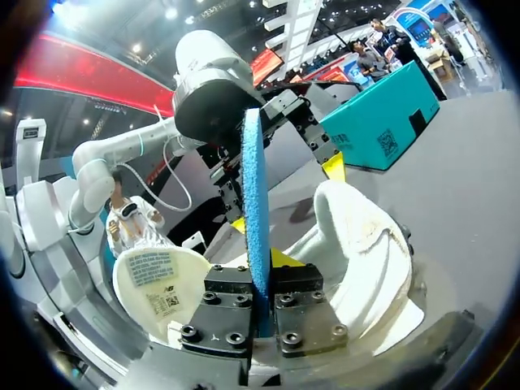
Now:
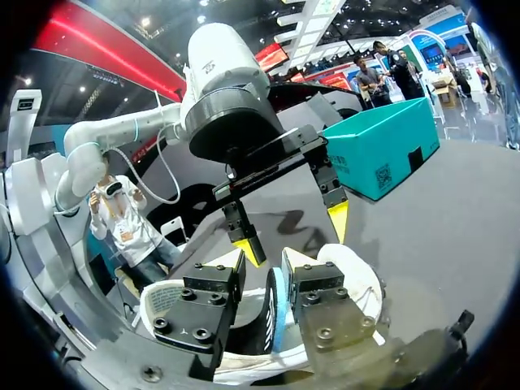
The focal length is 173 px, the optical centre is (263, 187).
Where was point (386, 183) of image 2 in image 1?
[392, 149]
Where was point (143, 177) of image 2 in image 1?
[159, 198]
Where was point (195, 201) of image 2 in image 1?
[213, 215]
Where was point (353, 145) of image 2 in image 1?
[349, 116]
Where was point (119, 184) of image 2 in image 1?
[134, 205]
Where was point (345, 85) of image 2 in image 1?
[343, 78]
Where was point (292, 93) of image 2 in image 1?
hidden
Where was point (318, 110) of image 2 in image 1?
[317, 102]
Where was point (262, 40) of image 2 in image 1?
[253, 48]
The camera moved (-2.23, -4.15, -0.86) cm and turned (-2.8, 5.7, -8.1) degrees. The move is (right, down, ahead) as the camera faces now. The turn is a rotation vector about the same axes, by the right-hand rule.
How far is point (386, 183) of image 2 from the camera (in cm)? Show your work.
In image 1: (392, 149)
Lens distortion: too large to triangulate
Depth by eye ≈ 28.6 cm
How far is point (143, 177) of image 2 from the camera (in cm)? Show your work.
In image 1: (159, 198)
Lens distortion: too large to triangulate
Depth by eye ≈ 239.9 cm
